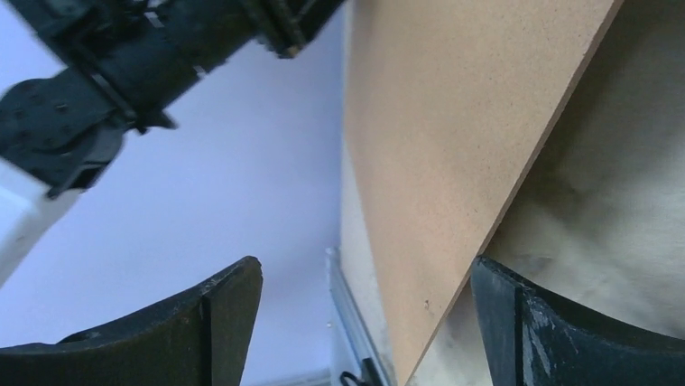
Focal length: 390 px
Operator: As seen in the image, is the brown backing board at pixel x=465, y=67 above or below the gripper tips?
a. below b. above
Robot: b
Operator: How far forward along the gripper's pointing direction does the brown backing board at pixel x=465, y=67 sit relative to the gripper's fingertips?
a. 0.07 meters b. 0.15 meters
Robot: a
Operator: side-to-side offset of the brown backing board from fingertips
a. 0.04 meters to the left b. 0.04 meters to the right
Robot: b
